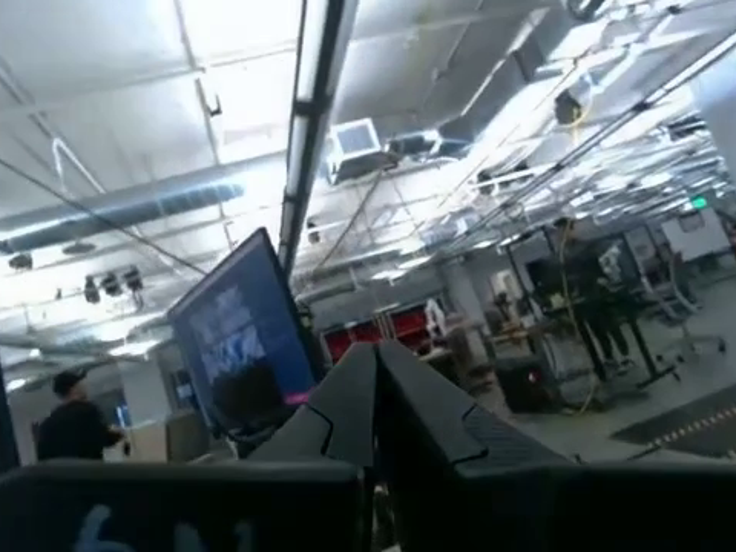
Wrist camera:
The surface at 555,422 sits 4.5 m from the camera.
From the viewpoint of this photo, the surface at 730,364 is 4.7 m away.
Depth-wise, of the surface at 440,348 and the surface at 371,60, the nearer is the surface at 371,60.
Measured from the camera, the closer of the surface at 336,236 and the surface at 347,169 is the surface at 347,169.
